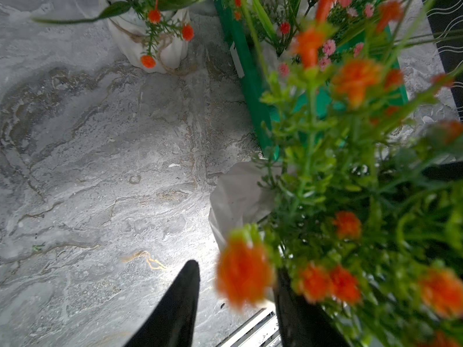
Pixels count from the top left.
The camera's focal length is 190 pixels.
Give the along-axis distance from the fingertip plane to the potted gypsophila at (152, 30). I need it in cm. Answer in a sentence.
Ignoring sideways offset, the potted gypsophila at (152, 30) is ahead of the fingertips along the gripper's pointing direction by 14.6 centimetres.

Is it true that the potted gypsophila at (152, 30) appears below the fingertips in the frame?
No.

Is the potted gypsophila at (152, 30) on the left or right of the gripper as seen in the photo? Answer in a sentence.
Compared with the jaws, the potted gypsophila at (152, 30) is off to the left.

